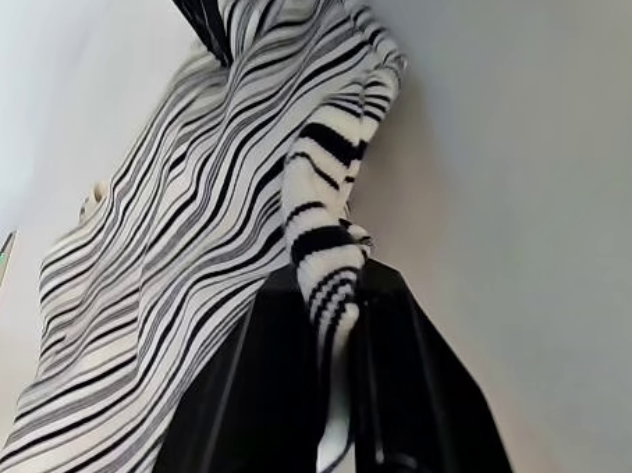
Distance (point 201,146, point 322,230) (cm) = 16.8
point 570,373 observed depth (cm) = 10.7
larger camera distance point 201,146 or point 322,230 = point 201,146
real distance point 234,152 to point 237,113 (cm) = 2.4
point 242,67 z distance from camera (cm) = 22.7
